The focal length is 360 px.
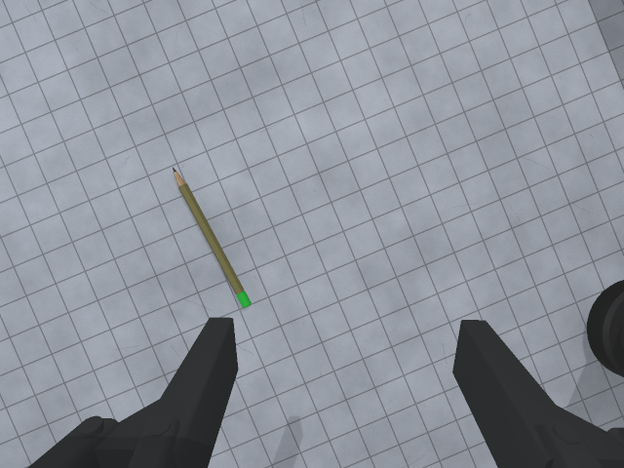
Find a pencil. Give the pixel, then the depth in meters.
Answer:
[213,241], 0.306 meters

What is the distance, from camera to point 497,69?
0.31 meters

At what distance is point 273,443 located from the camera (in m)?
0.32

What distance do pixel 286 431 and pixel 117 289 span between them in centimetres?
19.5

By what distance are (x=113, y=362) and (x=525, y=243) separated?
378 mm

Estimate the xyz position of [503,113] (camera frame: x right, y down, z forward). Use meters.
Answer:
(0.169, -0.106, 0.315)

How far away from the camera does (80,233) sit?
31.2cm

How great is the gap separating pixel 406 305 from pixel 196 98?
0.26 meters

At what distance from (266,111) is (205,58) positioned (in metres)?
0.07

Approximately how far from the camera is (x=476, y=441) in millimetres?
319

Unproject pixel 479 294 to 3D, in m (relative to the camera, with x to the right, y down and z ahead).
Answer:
(0.148, 0.054, 0.317)

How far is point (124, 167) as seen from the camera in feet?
1.02

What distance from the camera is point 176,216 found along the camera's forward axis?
31.3cm

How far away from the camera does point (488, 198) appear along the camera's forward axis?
0.32 m

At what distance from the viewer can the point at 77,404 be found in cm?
31.4
